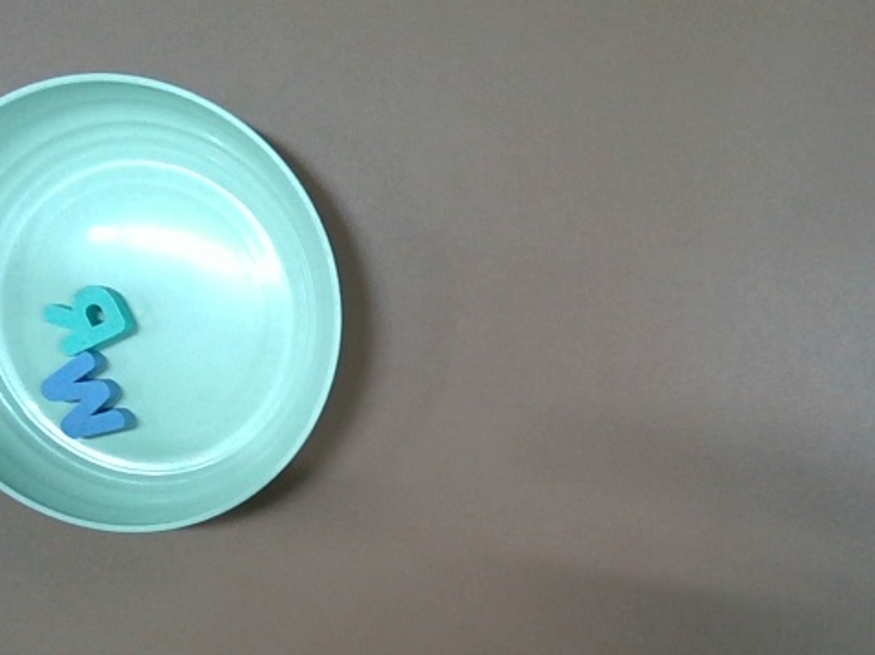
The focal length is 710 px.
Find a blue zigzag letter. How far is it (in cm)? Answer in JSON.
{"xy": [90, 419], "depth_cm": 33.3}
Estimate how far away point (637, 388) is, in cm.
34.1
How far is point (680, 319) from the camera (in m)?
0.336
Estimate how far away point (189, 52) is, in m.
0.320
